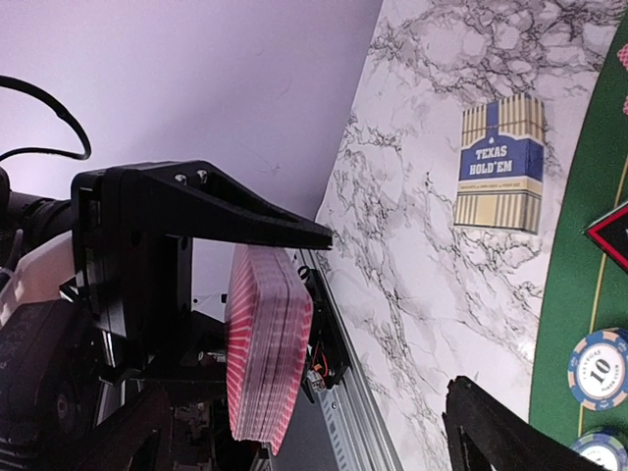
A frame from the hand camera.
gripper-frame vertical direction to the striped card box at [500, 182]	Up
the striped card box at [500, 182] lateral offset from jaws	Right by 12 cm
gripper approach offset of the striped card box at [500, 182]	12 cm
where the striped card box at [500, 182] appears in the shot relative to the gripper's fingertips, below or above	Above
